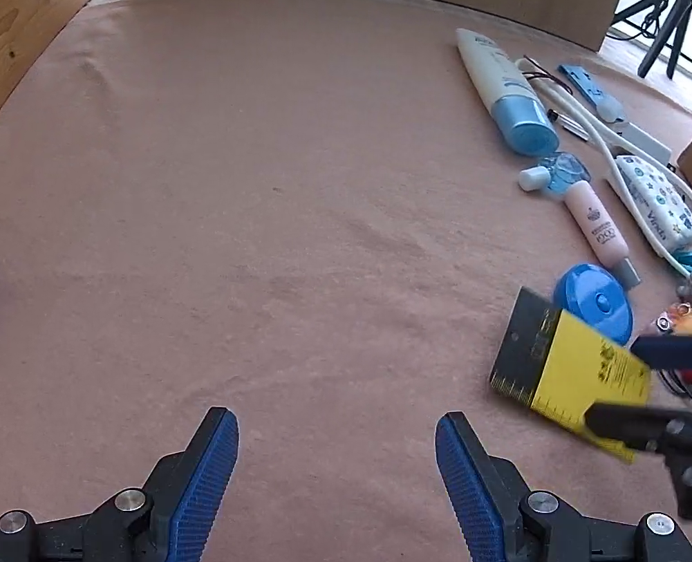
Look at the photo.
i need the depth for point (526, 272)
I'd estimate 20.1 centimetres.
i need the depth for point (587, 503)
I'd estimate 14.9 centimetres.
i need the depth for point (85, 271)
I'd estimate 16.1 centimetres.
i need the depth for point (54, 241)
I'd estimate 16.5 centimetres.
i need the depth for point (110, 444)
I'd estimate 13.1 centimetres.
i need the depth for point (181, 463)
I'd estimate 8.6 centimetres.
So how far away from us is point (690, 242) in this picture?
Maybe 21.6 centimetres.
